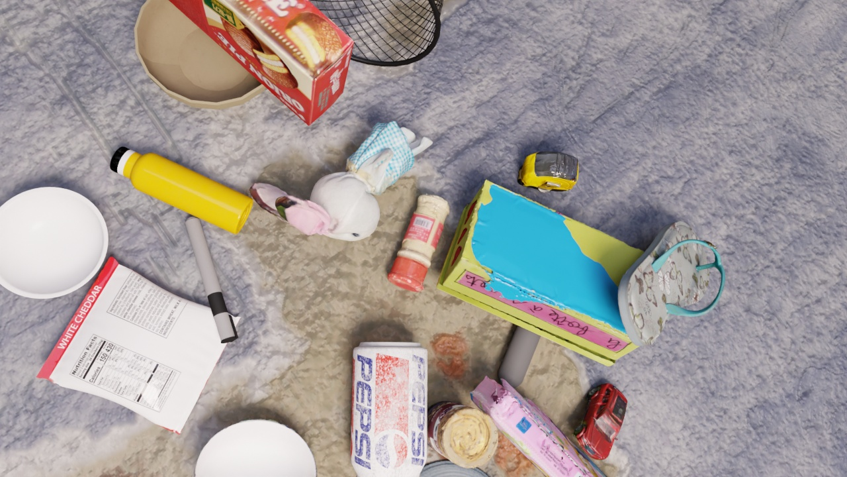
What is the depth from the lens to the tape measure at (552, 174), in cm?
72.0
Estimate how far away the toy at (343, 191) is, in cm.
67.1
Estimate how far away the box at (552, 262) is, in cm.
67.5
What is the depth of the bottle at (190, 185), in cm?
64.3
